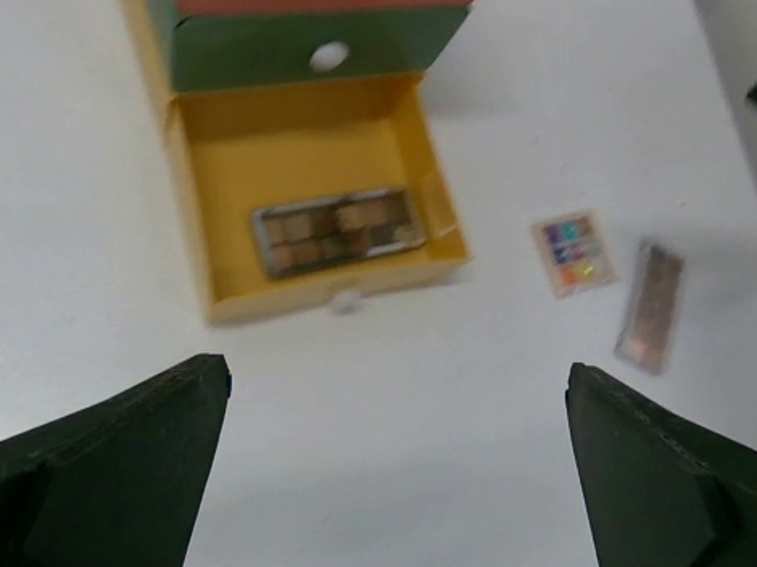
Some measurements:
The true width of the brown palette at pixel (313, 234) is 5.2 cm.
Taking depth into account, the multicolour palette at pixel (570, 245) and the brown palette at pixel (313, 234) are 24.0 cm apart.
